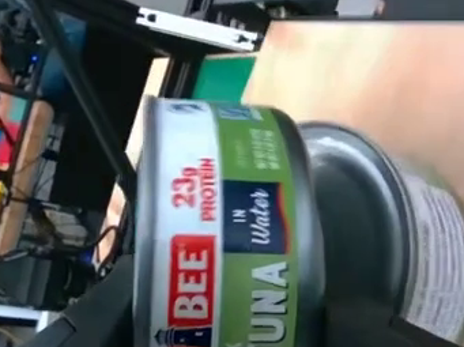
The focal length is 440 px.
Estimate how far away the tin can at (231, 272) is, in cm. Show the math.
Actual size ≈ 3.3 cm
Opposite edges: (135, 271), (323, 274)
Size in the image = √((323 - 135)² + (274 - 271)²) = 188 px
Depth = focal length × actual size / size in the image = 440 × 3.3 / 188 = 7.7 cm
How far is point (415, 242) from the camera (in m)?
0.11
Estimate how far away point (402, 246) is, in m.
0.11
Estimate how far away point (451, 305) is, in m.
0.11
